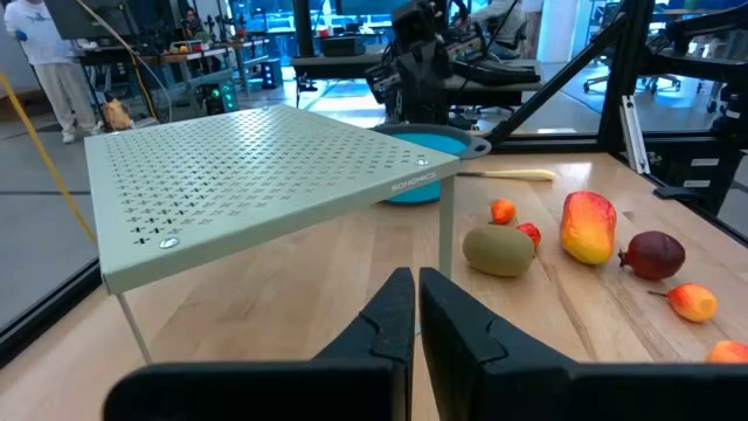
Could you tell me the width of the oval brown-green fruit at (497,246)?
6.9cm
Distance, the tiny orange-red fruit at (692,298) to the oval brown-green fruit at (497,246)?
16.6cm
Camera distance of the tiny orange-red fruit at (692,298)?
32.0cm
